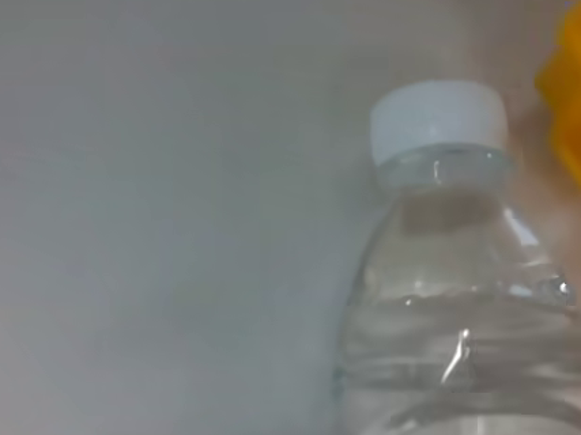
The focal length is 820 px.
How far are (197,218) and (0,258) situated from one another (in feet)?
0.17

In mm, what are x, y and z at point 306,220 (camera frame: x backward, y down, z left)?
(-227, 1, -5)

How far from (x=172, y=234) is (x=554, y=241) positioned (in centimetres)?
10.5

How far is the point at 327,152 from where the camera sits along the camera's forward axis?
0.23 metres

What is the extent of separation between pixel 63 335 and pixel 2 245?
0.097ft

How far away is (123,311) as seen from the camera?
218 mm

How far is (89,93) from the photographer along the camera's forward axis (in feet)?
0.76

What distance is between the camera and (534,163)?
0.774ft

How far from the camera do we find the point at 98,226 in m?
0.22

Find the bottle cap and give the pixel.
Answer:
(440, 124)

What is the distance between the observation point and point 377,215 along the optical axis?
9.02 inches

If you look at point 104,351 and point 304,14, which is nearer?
point 104,351

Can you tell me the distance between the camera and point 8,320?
0.706ft

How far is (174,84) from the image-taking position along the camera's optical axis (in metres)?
0.23

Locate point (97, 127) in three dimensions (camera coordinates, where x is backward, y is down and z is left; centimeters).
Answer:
(-22.9, -2.5, 5.4)

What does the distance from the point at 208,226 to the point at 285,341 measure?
1.48 inches
